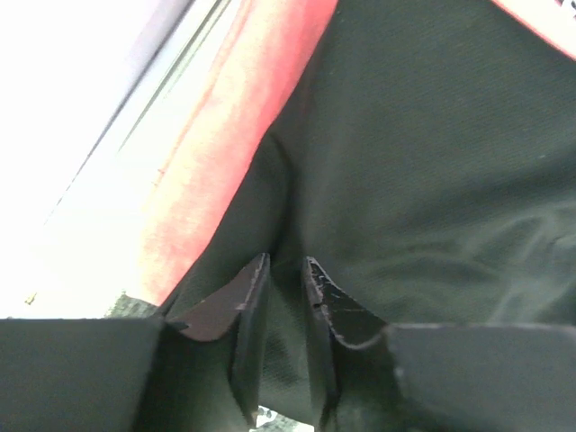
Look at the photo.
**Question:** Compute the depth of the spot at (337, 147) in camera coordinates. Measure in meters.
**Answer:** roughly 0.159 metres

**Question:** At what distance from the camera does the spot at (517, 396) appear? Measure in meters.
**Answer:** roughly 0.030 metres

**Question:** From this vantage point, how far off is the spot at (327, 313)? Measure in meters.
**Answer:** roughly 0.093 metres

